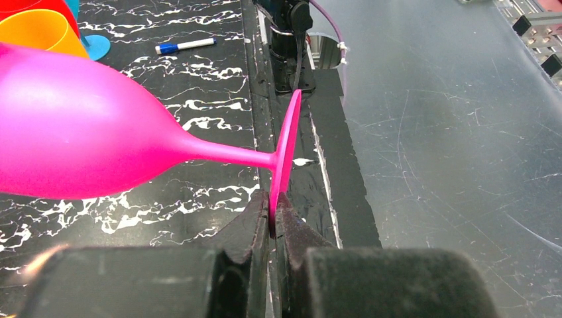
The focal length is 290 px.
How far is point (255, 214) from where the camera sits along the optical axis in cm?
10.6

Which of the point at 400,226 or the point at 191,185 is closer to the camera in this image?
the point at 400,226

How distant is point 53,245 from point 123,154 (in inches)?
13.28

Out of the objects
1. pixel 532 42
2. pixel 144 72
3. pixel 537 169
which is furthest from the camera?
pixel 532 42

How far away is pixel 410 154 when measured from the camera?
434 mm

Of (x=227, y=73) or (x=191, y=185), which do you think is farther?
(x=227, y=73)

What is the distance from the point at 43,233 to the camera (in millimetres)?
375

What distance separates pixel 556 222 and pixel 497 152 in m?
0.12

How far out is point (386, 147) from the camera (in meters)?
0.44

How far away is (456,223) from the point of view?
0.39 meters

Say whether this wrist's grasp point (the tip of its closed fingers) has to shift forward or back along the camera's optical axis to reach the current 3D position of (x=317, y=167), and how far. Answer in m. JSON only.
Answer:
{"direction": "forward", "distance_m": 0.274}

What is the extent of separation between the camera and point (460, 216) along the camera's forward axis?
390 mm

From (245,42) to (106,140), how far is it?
476 mm

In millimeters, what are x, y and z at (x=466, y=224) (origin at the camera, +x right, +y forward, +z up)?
(259, 385, -86)

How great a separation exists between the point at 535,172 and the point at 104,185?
551 mm

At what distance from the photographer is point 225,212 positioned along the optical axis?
0.39 m

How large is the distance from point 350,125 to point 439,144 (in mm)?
140

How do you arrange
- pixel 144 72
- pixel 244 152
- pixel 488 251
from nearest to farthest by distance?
1. pixel 244 152
2. pixel 488 251
3. pixel 144 72

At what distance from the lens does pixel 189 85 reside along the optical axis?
498 mm

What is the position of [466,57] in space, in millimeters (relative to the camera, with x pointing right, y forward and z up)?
(360, 533, 196)

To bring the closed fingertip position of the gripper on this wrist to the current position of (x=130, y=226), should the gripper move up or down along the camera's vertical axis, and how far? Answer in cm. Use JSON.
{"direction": "down", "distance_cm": 6.8}

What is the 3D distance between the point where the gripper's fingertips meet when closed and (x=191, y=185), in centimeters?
28.5

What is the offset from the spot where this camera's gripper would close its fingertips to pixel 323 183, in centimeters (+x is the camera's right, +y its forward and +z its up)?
(7.0, 26.2, -1.3)

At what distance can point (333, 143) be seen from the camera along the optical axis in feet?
1.45

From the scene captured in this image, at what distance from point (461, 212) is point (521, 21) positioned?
451 mm

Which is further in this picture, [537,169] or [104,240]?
[537,169]

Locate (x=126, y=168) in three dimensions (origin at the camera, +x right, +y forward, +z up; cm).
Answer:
(-7.4, 14.0, -0.3)
